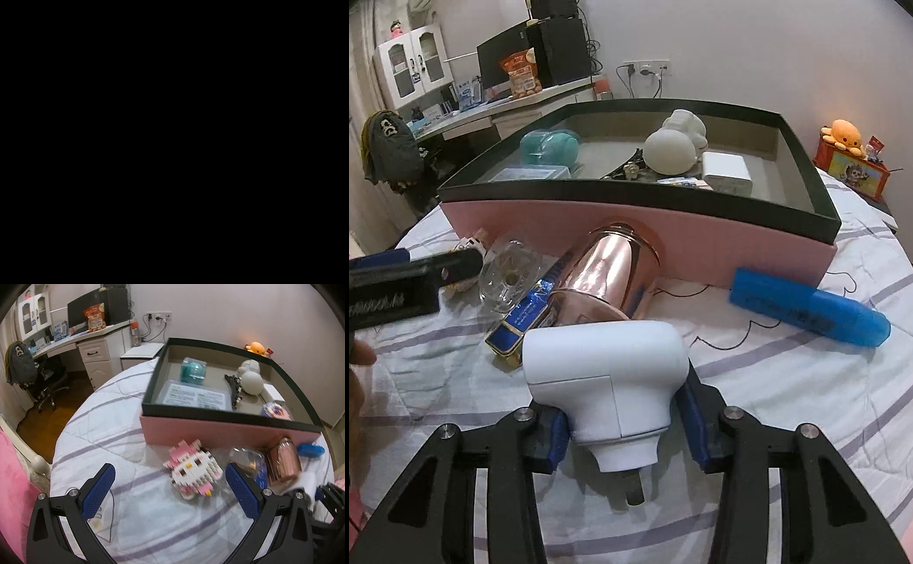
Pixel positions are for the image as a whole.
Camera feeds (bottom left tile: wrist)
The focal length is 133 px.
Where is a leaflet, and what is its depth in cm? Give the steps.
Pixel: (193, 396)
Opposite edges: (166, 393), (225, 399)
Apparent span = sqrt((225 - 166)^2 + (399 - 393)^2) = 59 px
True span ≈ 7.2 cm
Depth = focal length * true span / apparent span = 133 * 7.2 / 59 = 16.2 cm
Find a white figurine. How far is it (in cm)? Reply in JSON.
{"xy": [251, 378], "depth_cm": 19.0}
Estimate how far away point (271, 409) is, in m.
0.156
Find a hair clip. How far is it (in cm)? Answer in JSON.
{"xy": [235, 389], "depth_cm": 19.7}
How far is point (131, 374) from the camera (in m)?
0.245
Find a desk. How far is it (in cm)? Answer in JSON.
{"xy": [90, 335], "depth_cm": 68.2}
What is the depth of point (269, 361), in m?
0.244
